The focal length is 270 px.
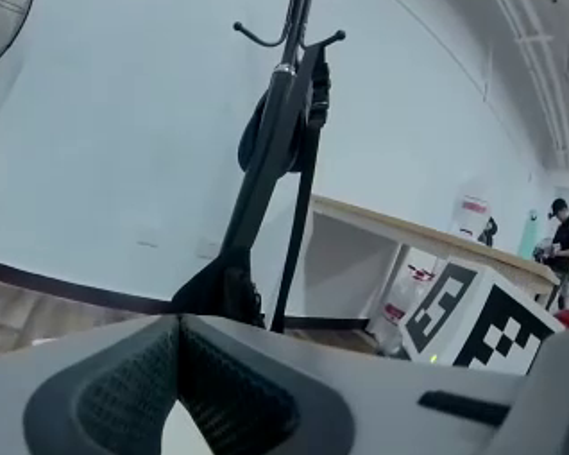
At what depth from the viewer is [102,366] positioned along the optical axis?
59mm

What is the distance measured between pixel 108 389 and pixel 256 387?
0.133ft

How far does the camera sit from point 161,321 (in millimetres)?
94

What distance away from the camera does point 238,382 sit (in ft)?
0.256

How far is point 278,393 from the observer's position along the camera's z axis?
0.222ft

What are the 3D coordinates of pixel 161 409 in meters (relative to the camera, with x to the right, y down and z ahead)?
(-0.041, 0.072, 0.089)

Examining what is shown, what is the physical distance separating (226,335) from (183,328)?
0.019m

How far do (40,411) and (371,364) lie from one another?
0.277 feet

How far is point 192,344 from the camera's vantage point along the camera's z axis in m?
0.095

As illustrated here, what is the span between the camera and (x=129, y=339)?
7.8 cm

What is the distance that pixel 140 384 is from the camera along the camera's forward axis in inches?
2.93

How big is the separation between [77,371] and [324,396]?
2.44 inches

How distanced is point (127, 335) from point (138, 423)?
0.031 metres

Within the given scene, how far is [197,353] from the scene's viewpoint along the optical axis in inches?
3.68

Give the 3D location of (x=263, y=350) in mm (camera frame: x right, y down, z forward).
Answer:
(-5, 39, 86)

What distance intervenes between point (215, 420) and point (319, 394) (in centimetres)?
4.7

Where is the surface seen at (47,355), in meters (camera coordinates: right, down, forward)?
(-0.063, 0.041, 0.055)

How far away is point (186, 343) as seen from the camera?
9.7 cm
